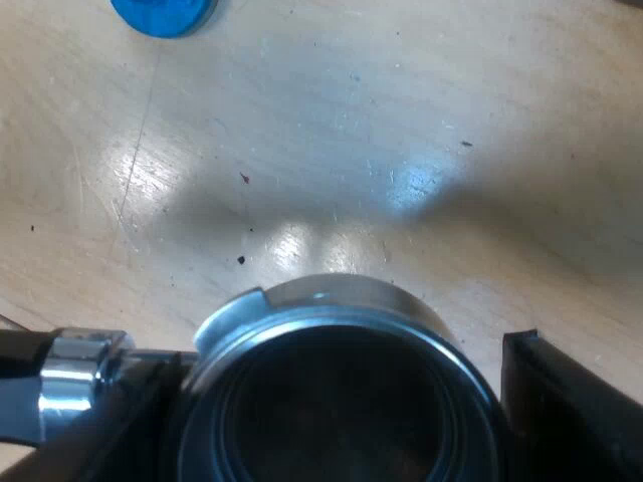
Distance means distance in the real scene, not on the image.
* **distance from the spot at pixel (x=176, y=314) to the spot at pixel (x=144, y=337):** 0.023 meters.
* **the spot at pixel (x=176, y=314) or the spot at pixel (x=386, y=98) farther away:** The spot at pixel (x=176, y=314).
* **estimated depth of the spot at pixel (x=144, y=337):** 0.313 meters.
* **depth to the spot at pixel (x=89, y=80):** 0.298 meters.
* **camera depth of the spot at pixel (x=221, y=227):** 0.292 meters.
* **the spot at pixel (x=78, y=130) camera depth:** 0.304 meters.
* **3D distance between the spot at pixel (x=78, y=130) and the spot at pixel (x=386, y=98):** 0.153 meters.
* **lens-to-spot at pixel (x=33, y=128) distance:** 0.310 meters.
